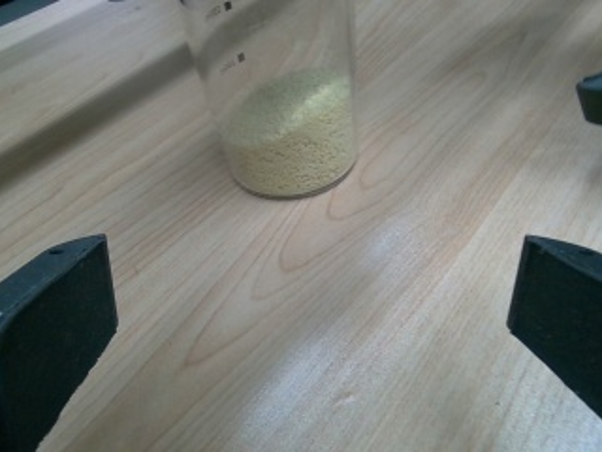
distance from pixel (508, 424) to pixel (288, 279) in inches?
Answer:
about 2.9 in
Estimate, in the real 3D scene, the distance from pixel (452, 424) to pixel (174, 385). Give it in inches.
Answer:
about 3.1 in
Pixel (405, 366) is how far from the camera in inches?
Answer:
about 4.7 in
